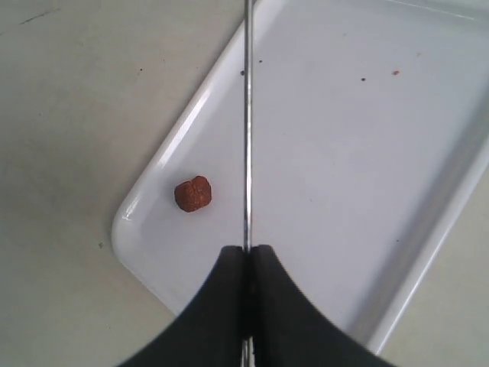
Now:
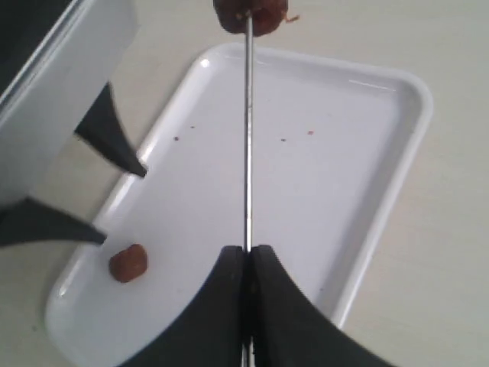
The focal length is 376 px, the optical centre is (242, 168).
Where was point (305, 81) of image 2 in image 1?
[394, 15]
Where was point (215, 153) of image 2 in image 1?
[285, 90]
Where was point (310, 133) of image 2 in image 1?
[396, 73]
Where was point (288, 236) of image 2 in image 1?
[359, 182]
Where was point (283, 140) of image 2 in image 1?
[362, 79]
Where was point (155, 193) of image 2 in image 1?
[220, 128]
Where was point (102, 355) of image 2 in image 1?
[164, 276]
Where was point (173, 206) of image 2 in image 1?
[238, 142]
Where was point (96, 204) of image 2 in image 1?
[161, 134]
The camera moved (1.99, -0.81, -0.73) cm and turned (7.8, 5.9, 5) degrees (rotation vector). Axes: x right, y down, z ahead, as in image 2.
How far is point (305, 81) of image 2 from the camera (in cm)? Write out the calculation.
In image 1: (394, 15)
Lens distortion: small
With the camera's turn undone = (394, 15) rotated by (-7.8, -5.9, -5) degrees = (334, 66)
Parallax in x = 334 - 305 = 29 px
Pixels from centre = 334 - 242 = 92 px
Depth = (focal length * move right - pixels from centre * move ahead) / parallax = (376 * 1.99 - 92 * (-0.73)) / 29 = (748.24 - (-67.16)) / 29 = 815.4 / 29 = 28.1 cm
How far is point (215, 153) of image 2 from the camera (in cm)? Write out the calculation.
In image 1: (285, 90)
Lens distortion: small
With the camera's turn undone = (285, 90) rotated by (-7.8, -5.9, -5) degrees = (241, 141)
Parallax in x = 241 - 215 = 26 px
Pixels from centre = 241 - 242 = -1 px
Depth = (focal length * move right - pixels from centre * move ahead) / parallax = (376 * 1.99 - (-1) * (-0.73)) / 26 = (748.24 - 0.73) / 26 = 747.51 / 26 = 28.8 cm
